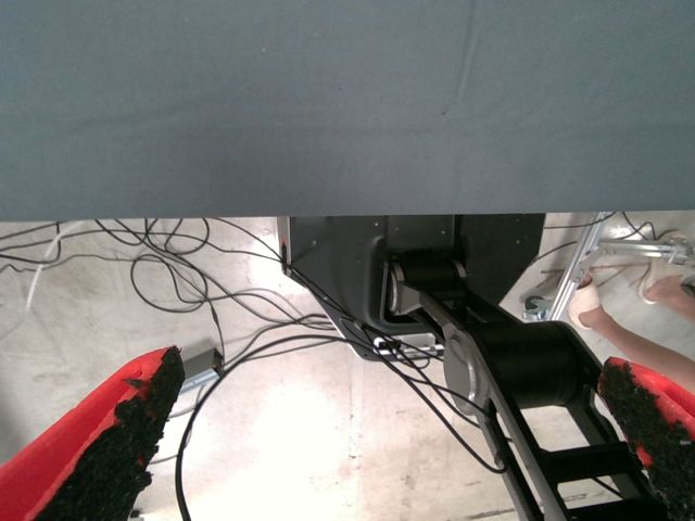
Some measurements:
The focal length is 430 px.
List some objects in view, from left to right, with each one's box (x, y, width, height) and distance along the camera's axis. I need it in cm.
1. metal frame stand: [389, 258, 278, 263]; 57.0 cm
2. metal frame stand: [523, 212, 172, 109]; 139.4 cm
3. beige shoe: [637, 230, 56, 75]; 156.8 cm

